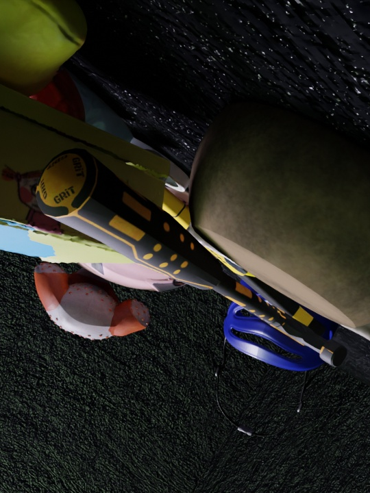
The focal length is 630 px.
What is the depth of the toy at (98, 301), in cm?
86.9
